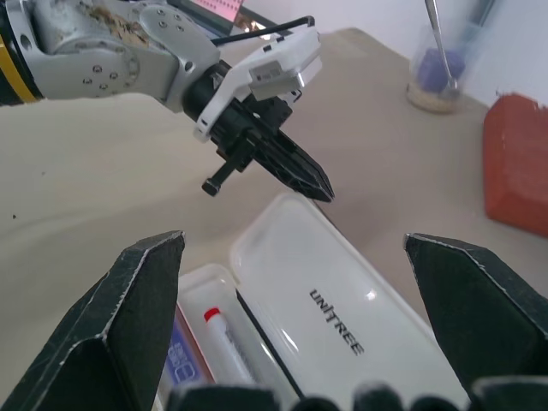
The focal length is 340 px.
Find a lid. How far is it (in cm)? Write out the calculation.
Location: (343, 333)
Edge pixels: (292, 375), (388, 284)
Span in pixels = √((388 − 292)² + (375 − 284)²) = 132 px
Real span ≈ 9.6 cm
Distance from the camera = focal length × real span ÷ span in pixels = 340 × 9.6 ÷ 132 = 24.7 cm
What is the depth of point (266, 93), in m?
0.219
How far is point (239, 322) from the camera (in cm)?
27.1
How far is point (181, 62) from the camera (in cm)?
24.3
